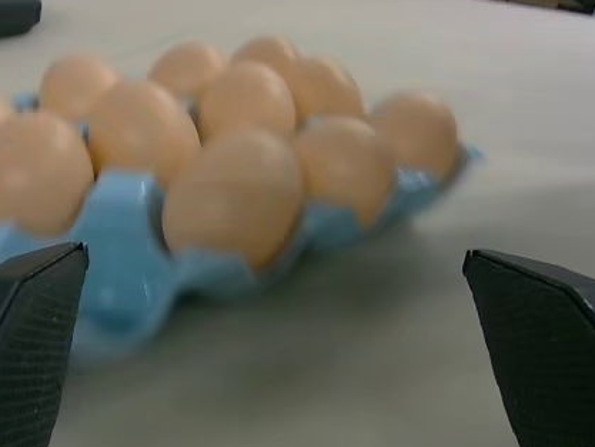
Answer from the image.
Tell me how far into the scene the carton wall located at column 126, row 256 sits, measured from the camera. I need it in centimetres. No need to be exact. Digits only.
15
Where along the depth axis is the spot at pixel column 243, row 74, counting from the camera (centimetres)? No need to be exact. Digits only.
22
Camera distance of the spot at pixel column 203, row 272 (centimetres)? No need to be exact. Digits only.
15
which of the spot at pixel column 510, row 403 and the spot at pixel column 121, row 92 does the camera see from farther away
spot at pixel column 121, row 92
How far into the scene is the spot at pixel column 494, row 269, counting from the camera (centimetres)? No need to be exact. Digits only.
10
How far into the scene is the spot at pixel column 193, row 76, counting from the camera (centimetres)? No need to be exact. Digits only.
23
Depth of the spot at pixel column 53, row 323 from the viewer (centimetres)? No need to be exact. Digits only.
8
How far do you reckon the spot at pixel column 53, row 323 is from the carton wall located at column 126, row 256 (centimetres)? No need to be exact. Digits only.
7
